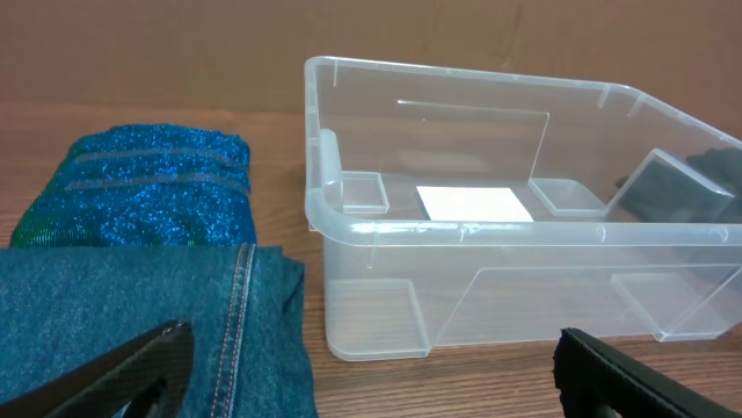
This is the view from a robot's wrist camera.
Tell me the along-axis distance from the gripper's tips to the container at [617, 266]. Give it in mm. Answer in JSON. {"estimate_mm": 121}
Sideways move to line up with the container, please. Give it in mm. Answer in JSON. Positive means right. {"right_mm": 151}
